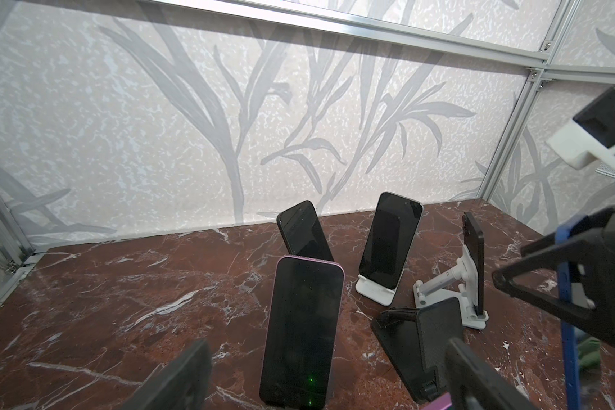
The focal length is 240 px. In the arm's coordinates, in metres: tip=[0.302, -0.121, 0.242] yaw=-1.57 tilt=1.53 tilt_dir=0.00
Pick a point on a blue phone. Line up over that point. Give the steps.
Blue phone: pixel (567, 337)
Spot straight below the gripper: below the picture
Offset right in the picture ~ 0.191 m
Offset up in the picture ~ 0.061 m
Picture right, in the arm's axes = (cos(yaw), sin(yaw)) = (cos(-1.57), sin(-1.57)) = (0.001, -1.000)
Picture up, in the arm's axes = (-sin(yaw), cos(yaw)) = (1.000, 0.001)
Move = offset right * picture right + offset up * picture up = 0.191 * (0.001, -1.000) + 0.061 * (1.000, 0.001) = (0.061, -0.191) m
New position = tip + move = (0.302, -0.121) + (0.061, -0.191) = (0.363, -0.312) m
Distance to move = sqrt(0.061**2 + (-0.191)**2) = 0.201 m
Already lined up (within 0.02 m)? 0.201 >= 0.02, so no
